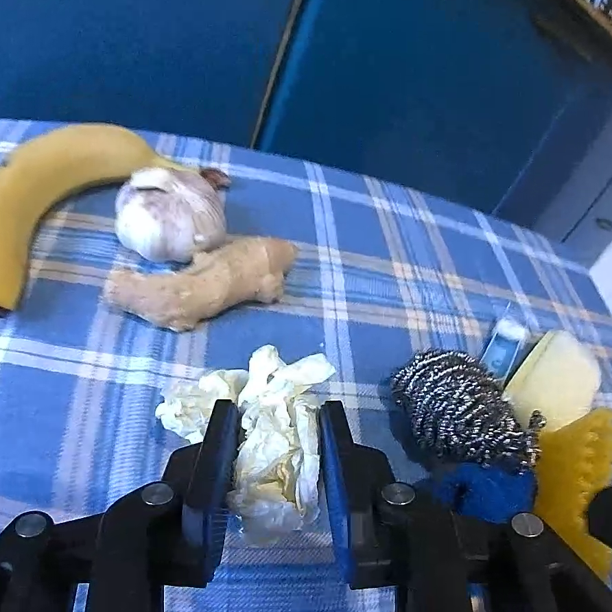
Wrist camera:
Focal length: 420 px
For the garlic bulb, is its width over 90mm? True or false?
false
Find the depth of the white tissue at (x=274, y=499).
Depth: 103mm.
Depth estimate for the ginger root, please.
I'd say 187mm.
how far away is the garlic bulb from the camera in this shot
Maybe 184mm.
